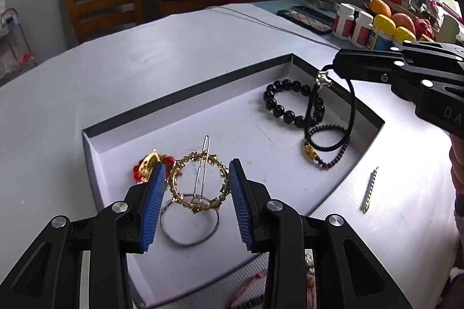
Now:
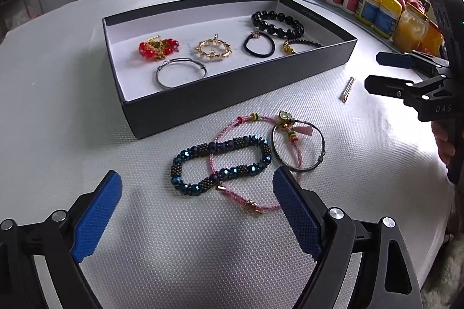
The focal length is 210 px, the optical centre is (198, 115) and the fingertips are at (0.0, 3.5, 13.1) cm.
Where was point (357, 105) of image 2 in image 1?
[378, 216]
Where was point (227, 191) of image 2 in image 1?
out of view
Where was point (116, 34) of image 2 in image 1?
[102, 143]
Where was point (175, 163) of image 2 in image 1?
out of view
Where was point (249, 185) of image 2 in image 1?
out of view
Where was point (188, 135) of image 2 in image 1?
[207, 299]
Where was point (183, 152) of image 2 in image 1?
out of view
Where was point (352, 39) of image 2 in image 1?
[380, 123]
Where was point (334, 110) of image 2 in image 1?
[355, 230]
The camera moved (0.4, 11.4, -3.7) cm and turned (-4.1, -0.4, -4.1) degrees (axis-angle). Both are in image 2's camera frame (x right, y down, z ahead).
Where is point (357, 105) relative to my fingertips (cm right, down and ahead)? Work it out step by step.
Same point in image 1: (378, 216)
Lens distortion: too large to triangulate
Depth by eye: about 18.6 cm
Right of the camera: about 17.8 cm
Down from the camera: about -1.1 cm
From the fingertips = (right, down, depth) - fingertips = (17.8, -1.1, 18.6) - (0.0, 3.5, 13.1) = (17.8, -4.6, 5.5) cm
Between the fingers? no
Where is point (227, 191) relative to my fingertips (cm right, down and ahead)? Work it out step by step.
Same point in image 1: out of view, so can't triangulate
Depth by eye: about 12.4 cm
Right of the camera: about 1.8 cm
Down from the camera: about 4.8 cm
From the fingertips = (right, down, depth) - fingertips = (1.8, 4.8, 12.4) - (0.0, 3.5, 13.1) = (1.8, 1.3, -0.7) cm
Between the fingers? maybe
